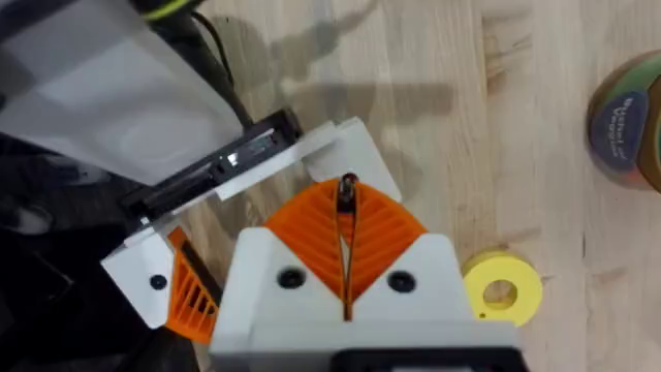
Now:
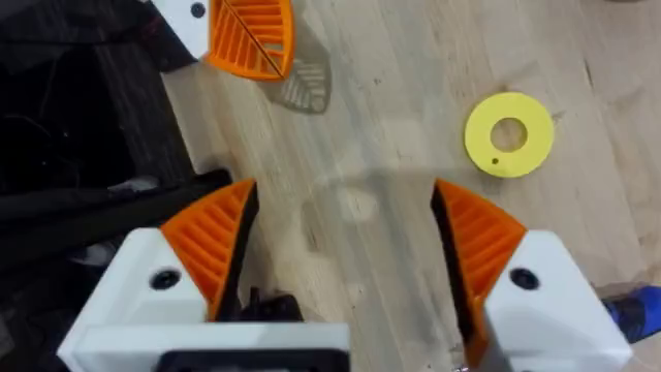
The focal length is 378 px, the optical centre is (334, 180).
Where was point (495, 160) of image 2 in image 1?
[482, 315]
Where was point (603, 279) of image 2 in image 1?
out of view
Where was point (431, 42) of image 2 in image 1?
[444, 190]
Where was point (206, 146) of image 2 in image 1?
hidden
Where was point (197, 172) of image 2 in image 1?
hidden
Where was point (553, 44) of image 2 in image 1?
[558, 214]
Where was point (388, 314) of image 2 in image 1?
out of view
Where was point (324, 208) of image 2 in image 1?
hidden
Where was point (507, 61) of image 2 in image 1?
[513, 221]
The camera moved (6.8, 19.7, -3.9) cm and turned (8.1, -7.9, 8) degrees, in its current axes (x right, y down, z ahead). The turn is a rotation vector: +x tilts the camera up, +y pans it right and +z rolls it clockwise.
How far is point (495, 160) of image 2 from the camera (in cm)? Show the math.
In image 1: (482, 315)
Lens distortion: small
Corrected for the turn = (482, 315) rotated by (-8.1, 7.9, -8) degrees = (582, 362)
Disparity in y = 362 - 160 = 202 px
Pixels from centre = 362 - 180 = 182 px
Depth = (focal length * move down - pixels from centre * move ahead) / disparity = (378 * 19.7 - 182 * (-3.9)) / 202 = (7446.6 - (-709.8)) / 202 = 8156.4 / 202 = 40.4 cm
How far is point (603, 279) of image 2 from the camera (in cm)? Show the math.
In image 1: out of view, so can't triangulate
Depth by eye ~ 41.0 cm
